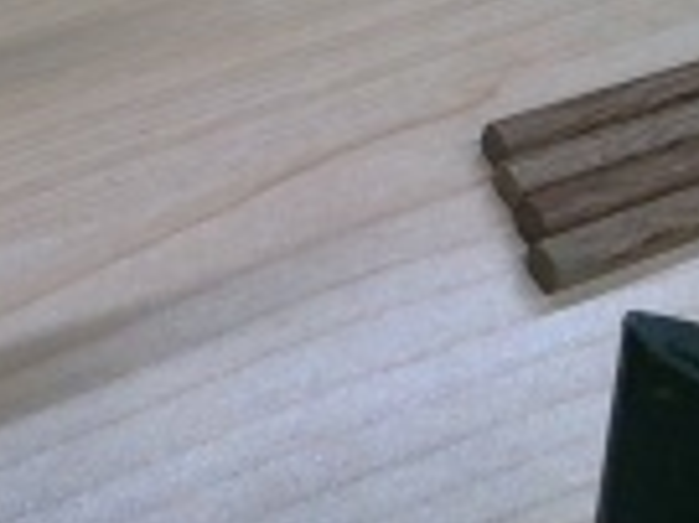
The spot at pixel (256,230) is at a depth of 17.2 centimeters.
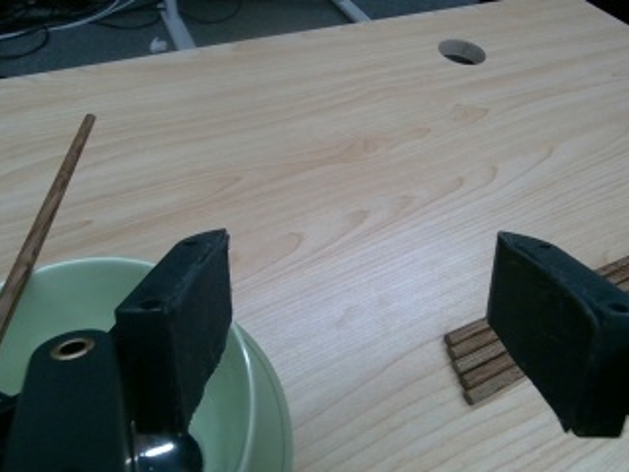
The spot at pixel (12,380) is at a depth of 16.7 centimeters.
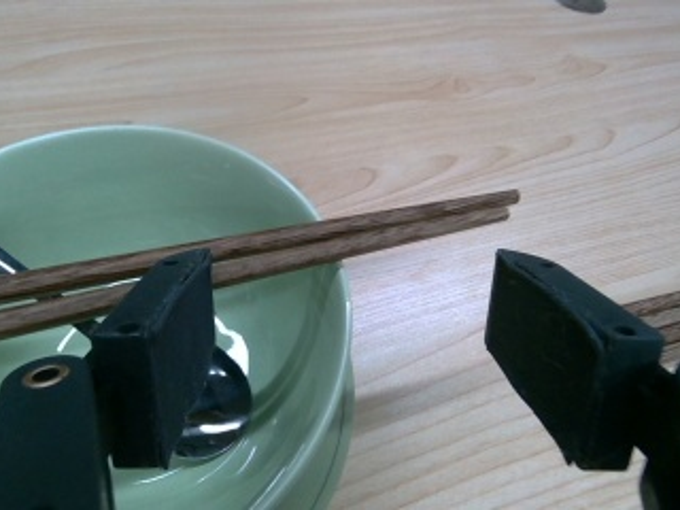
The spot at pixel (508,362) is at a depth of 9.4 centimeters.
